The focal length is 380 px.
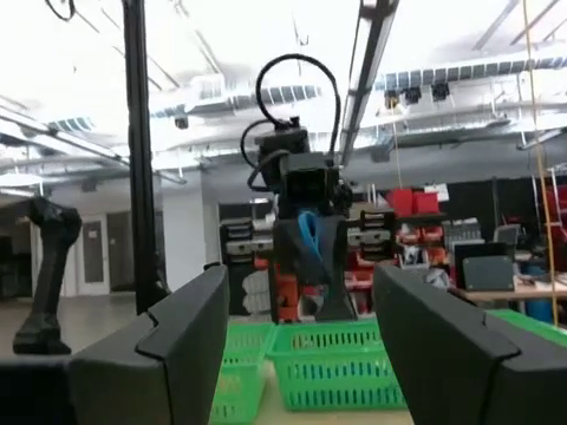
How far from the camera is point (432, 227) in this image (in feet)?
7.335

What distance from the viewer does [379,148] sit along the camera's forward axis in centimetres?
457.2

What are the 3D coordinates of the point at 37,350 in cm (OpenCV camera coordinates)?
(-48.8, 27.3, 71.9)

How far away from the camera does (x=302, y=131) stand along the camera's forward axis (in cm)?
44.1

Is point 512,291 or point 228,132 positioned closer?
point 512,291

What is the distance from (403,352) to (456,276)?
91.30 inches

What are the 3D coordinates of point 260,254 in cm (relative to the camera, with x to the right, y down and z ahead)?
(-2.5, 4.4, 39.8)

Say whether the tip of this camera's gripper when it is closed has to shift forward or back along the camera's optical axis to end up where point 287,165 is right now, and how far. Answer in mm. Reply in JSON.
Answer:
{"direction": "forward", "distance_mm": 283}

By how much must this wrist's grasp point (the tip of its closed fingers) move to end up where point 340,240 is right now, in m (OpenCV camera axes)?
(0.052, 0.009, 0.274)

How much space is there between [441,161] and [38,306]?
4.526 metres

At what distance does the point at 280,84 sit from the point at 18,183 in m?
3.610

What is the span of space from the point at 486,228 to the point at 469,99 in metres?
1.408

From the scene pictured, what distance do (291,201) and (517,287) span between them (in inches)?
84.32

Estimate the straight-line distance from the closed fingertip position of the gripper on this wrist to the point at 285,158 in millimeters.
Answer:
307

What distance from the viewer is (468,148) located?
178.74 inches

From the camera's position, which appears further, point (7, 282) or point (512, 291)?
point (7, 282)

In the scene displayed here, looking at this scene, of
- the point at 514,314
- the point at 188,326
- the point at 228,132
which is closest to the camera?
the point at 188,326

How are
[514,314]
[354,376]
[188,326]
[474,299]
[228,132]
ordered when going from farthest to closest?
[228,132] > [474,299] > [514,314] > [354,376] > [188,326]

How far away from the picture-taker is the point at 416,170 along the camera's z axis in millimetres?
4538

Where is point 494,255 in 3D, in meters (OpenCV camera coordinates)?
(1.127, 0.231, 2.090)

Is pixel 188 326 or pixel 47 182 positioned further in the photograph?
pixel 47 182

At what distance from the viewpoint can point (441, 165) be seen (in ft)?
14.865

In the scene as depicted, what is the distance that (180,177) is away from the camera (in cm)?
483.8

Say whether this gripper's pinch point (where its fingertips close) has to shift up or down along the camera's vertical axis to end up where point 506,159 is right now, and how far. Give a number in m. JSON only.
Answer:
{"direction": "up", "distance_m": 0.621}

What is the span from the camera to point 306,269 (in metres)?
0.363

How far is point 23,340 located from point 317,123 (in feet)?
12.178

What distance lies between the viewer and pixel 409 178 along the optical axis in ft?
14.852
